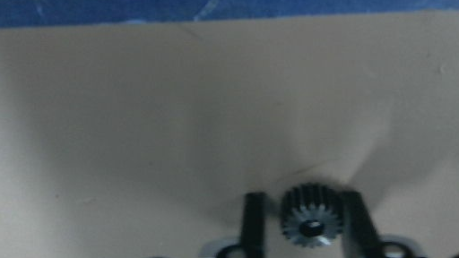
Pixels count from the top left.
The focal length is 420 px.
Operator: Is the small dark toothed bearing gear at (312, 208)'s width bigger than 4 cm? Return a boolean.
Robot: false
